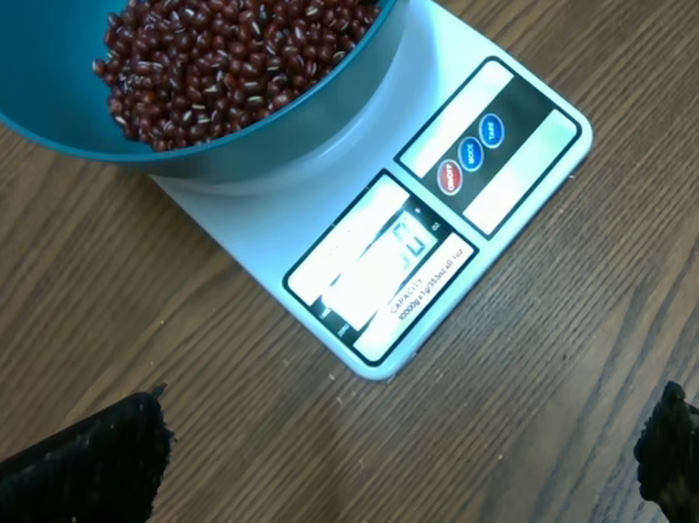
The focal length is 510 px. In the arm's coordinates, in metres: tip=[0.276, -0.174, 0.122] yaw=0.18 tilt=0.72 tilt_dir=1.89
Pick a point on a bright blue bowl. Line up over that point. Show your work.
Bright blue bowl: at (24, 10)
Going straight down, the gripper lands at: (445, 397)
Offset right in the picture ~ -0.160 m
Offset up in the picture ~ 0.145 m
Picture right, in the arm's axes = (cos(yaw), sin(yaw)) = (cos(0.18), sin(0.18)) = (0.984, 0.179)
Picture up, in the arm's axes = (-sin(yaw), cos(yaw)) = (-0.179, 0.984)
Move = offset right * picture right + offset up * picture up = -0.160 * (0.984, 0.179) + 0.145 * (-0.179, 0.984) = (-0.183, 0.114) m
Target = tip + move = (0.276, -0.174) + (-0.183, 0.114) = (0.093, -0.060) m
Length of the move = sqrt((-0.183)**2 + 0.114**2) = 0.216 m
Lined up already (within 0.02 m)? 0.216 >= 0.02, so no
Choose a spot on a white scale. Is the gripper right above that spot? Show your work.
White scale: at (366, 234)
Going straight down, the gripper lands at: (445, 397)
Offset right in the picture ~ -0.033 m
Offset up in the picture ~ 0.068 m
Picture right, in the arm's axes = (cos(yaw), sin(yaw)) = (cos(0.18), sin(0.18)) = (0.984, 0.179)
Picture up, in the arm's axes = (-sin(yaw), cos(yaw)) = (-0.179, 0.984)
Move = offset right * picture right + offset up * picture up = -0.033 * (0.984, 0.179) + 0.068 * (-0.179, 0.984) = (-0.045, 0.061) m
Target = tip + move = (0.276, -0.174) + (-0.045, 0.061) = (0.231, -0.113) m
Length of the move = sqrt((-0.045)**2 + 0.061**2) = 0.076 m
Lined up (within 0.02 m)? 0.076 >= 0.02, so no
